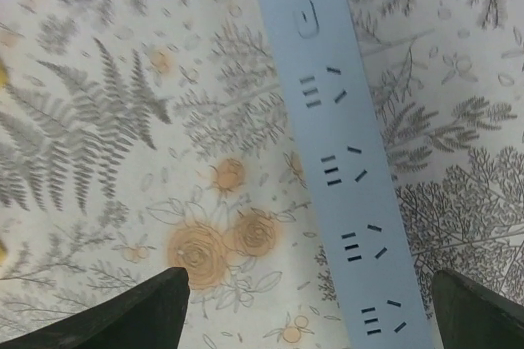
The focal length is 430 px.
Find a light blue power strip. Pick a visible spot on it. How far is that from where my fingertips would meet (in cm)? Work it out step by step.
Where the fingertips would meet: pixel (309, 277), depth ≈ 14.9 cm
Light blue power strip: pixel (303, 4), depth ≈ 22.1 cm
Forward = object depth - fingertip depth = 22.1 - 14.9 = 7.2 cm
Right of the fingertips ≈ -0.4 cm
Down from the fingertips ≈ -13.1 cm
Straight-line distance = √(forward² + right² + down²) = √(7.2² + (-0.4)² + (-13.1)²) = 15.0 cm
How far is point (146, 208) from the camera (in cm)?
27.8
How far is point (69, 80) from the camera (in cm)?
27.5
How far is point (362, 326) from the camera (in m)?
0.237
